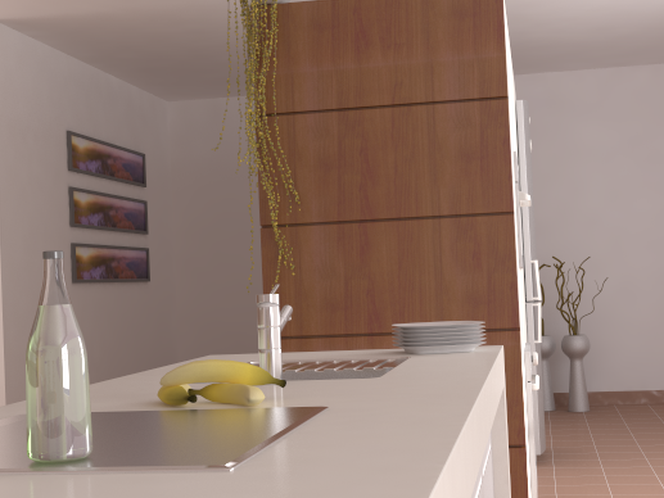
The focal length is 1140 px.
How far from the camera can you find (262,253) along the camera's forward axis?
4078 mm

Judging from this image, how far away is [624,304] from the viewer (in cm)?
843

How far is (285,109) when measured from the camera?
4.08 metres

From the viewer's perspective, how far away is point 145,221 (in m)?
8.39

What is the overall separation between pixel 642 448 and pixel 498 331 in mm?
2757

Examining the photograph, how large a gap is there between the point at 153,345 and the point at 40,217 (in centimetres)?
208

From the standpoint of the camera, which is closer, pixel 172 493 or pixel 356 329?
pixel 172 493

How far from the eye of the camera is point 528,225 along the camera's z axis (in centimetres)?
589

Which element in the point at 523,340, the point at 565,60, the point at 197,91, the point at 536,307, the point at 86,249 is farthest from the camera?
the point at 197,91

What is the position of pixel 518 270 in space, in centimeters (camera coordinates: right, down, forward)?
(68, 8, 416)

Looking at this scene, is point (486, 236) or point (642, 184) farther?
point (642, 184)

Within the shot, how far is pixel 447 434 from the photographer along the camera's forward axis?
1356 mm

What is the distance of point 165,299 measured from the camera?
8.76 m

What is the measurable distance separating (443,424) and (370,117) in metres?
2.66

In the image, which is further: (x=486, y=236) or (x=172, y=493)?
(x=486, y=236)

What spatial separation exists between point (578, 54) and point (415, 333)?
5528mm

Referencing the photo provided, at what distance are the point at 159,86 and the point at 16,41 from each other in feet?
6.72

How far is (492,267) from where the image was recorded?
3934 millimetres

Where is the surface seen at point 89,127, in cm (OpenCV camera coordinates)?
(-159, -79, 742)

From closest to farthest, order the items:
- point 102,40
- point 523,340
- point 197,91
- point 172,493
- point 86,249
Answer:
point 172,493 → point 523,340 → point 102,40 → point 86,249 → point 197,91

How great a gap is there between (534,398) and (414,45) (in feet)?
8.20

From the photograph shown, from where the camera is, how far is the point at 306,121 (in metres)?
4.06

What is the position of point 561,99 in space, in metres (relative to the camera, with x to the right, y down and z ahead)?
(1.72, -1.12, 8.55)
